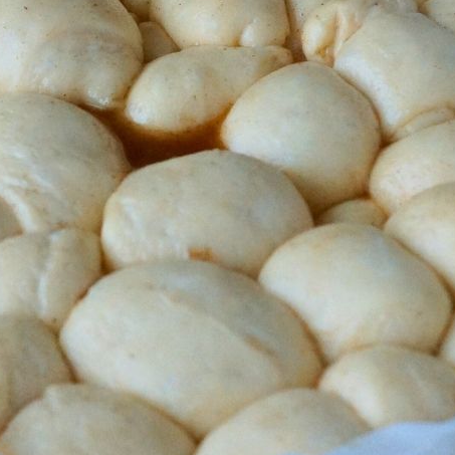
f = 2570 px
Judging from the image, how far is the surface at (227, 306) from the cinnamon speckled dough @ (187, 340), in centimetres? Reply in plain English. The distance from the surface at (227, 306) to the cinnamon speckled dough @ (187, 340) is 1.2 cm.
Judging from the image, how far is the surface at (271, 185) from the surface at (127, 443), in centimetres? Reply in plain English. The distance from the surface at (271, 185) to the surface at (127, 443) is 8.1 cm.
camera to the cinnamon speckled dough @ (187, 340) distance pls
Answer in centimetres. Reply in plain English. In this image, the depth of the cinnamon speckled dough @ (187, 340) is roughly 54.3 cm.
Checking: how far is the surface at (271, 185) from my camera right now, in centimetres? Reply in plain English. The camera is separated from the surface at (271, 185) by 58.3 cm.
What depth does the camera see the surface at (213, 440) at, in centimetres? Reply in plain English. Relative to the camera, the surface at (213, 440) sits at a depth of 53.0 cm.
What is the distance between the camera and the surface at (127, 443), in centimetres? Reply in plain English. From where the picture was taken, the surface at (127, 443) is about 53.0 cm away.
